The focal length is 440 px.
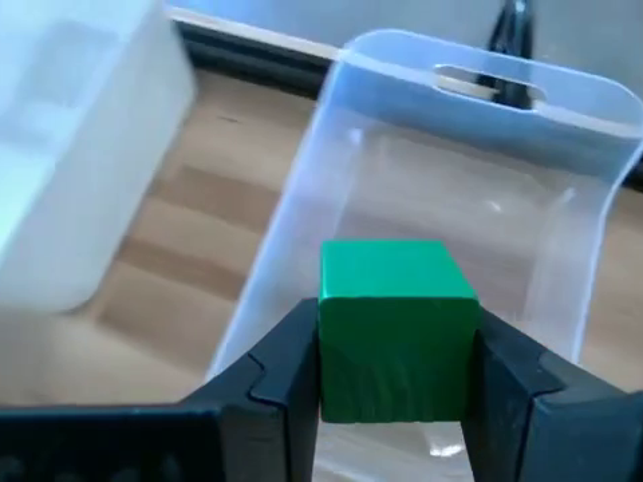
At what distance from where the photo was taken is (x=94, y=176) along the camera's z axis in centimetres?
22.9

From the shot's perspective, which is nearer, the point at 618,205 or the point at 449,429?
the point at 449,429

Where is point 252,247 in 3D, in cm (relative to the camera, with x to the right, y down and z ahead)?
(-4.2, 0.4, 26.8)

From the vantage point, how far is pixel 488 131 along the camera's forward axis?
0.256 m

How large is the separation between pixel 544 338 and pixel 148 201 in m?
0.252

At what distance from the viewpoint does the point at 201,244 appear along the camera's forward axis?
27.2 centimetres

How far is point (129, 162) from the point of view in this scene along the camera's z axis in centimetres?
25.4

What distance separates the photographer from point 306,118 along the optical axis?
291 millimetres

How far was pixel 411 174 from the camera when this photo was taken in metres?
0.270

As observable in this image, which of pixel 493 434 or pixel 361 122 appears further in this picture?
pixel 361 122

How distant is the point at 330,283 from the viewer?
3.43 inches

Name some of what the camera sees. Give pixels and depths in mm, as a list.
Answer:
- green block (397, 328): 83 mm

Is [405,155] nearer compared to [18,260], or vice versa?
[18,260]

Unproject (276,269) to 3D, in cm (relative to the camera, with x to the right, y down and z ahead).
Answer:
(-2.6, 1.7, 26.3)

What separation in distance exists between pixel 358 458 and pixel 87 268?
0.183 metres

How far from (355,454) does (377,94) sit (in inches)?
7.86

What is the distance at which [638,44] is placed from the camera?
282 mm

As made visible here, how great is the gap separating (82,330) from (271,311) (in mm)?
115
